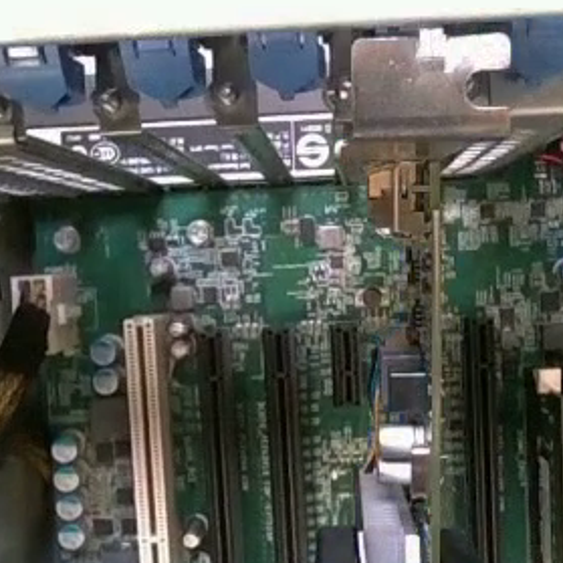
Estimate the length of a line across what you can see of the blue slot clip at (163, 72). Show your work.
Physical size: about 1.3 cm
Opposite edges: (126, 72), (206, 72)
Apparent size = 206 - 126 = 80 px
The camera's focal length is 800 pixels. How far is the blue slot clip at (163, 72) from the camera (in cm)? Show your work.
Depth = focal length * physical size / apparent size = 800 * 1.3 / 80 = 13.0 cm
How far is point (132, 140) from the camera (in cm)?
14.9
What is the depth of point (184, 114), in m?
0.138
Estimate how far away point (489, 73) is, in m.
0.134
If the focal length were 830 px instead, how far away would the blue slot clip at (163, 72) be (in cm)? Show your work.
Depth = focal length * physical size / apparent size = 830 * 1.3 / 80 = 13.5 cm
